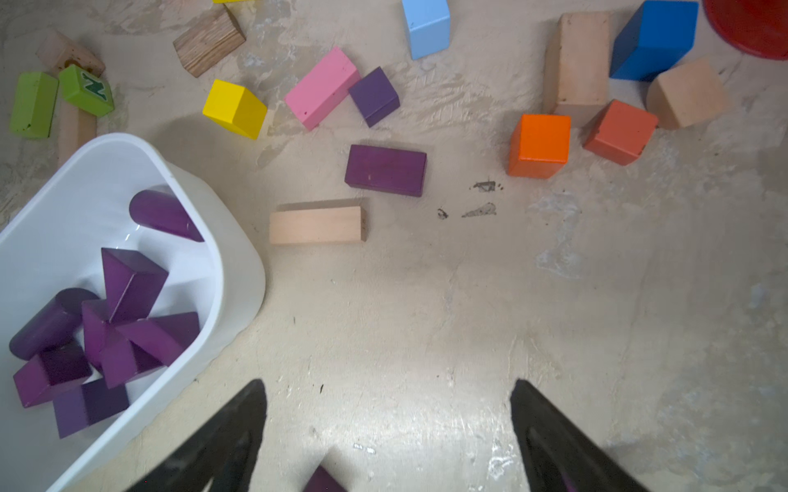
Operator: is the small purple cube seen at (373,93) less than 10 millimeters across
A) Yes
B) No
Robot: B) No
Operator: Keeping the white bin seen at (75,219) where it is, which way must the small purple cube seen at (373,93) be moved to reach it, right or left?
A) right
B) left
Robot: B) left
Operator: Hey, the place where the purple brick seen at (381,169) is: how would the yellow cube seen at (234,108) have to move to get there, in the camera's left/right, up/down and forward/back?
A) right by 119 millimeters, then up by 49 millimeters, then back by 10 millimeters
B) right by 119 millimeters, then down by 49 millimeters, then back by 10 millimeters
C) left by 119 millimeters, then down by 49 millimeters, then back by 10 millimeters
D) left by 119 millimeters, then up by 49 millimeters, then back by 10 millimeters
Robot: B) right by 119 millimeters, then down by 49 millimeters, then back by 10 millimeters
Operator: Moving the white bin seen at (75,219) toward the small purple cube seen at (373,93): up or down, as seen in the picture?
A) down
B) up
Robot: B) up
